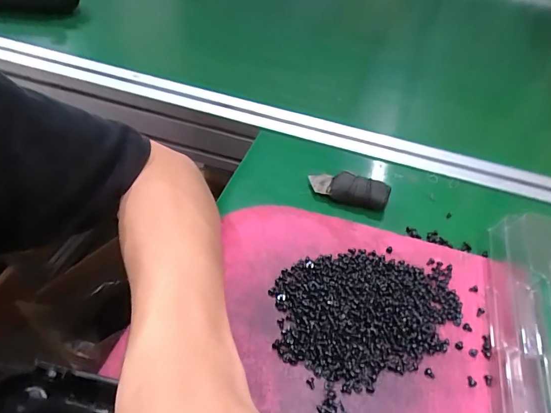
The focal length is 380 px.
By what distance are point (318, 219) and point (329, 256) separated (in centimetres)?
4.0

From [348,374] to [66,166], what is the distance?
23.5 cm

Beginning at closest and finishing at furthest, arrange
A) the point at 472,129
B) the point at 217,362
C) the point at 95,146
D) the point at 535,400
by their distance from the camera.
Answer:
the point at 217,362, the point at 535,400, the point at 95,146, the point at 472,129

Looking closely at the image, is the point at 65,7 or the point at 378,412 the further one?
the point at 65,7

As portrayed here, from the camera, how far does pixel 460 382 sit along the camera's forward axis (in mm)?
233

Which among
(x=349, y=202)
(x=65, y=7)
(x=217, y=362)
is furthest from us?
(x=65, y=7)

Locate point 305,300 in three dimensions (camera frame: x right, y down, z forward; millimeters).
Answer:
(21, 66, 260)

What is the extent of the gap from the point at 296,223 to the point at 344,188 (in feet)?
0.185

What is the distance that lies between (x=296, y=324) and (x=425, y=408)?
0.094 metres

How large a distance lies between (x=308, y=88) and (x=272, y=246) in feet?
2.591

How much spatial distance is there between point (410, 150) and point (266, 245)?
0.207m

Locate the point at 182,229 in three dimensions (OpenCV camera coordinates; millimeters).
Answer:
(-57, 15, 238)

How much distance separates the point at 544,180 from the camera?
0.370 meters

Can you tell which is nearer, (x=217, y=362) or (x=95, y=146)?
(x=217, y=362)

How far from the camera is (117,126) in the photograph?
0.300 m

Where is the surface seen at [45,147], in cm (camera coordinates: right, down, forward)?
(-15.2, -3.9, 26.3)

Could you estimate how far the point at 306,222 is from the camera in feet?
1.033

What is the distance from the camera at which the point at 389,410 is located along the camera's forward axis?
222 millimetres

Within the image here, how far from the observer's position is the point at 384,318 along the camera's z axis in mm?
247

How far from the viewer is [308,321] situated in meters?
0.249

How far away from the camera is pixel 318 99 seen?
3.419ft

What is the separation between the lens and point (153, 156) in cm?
30.7

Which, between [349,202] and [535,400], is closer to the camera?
[535,400]
